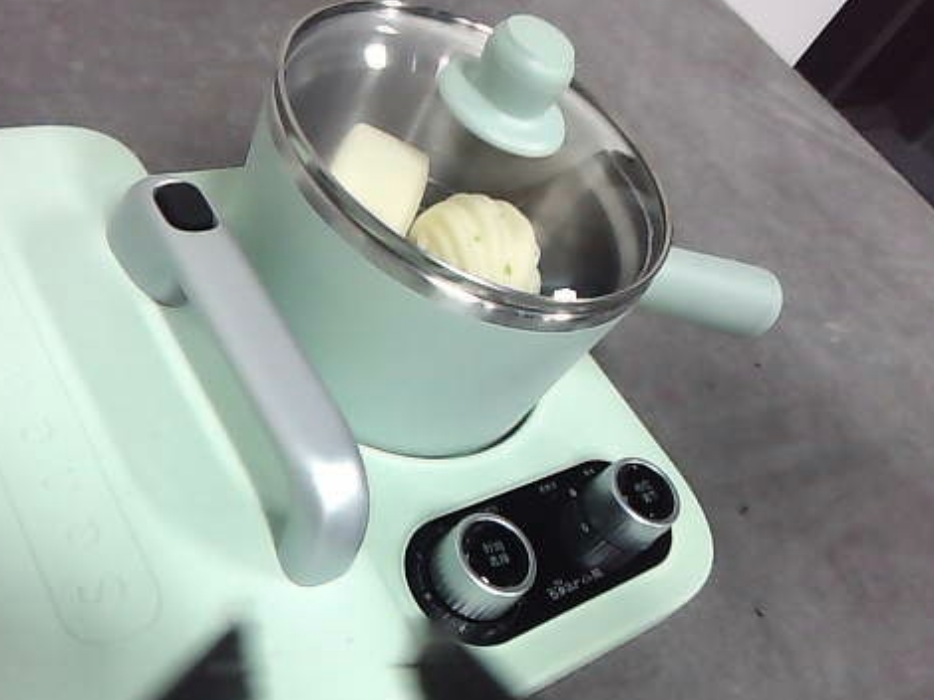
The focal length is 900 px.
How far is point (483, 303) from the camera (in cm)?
28.3
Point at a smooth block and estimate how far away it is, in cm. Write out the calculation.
Pixel: (380, 174)
Opposite edges: (338, 151), (421, 199)
Size in the image = sqrt((421 - 338)**2 + (199 - 151)**2) = 96 px
Actual size ~ 3.6 cm
Distance = focal length * actual size / size in the image = 900 * 3.6 / 96 = 33.8 cm
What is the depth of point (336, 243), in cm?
29.1
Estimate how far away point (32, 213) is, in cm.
31.5
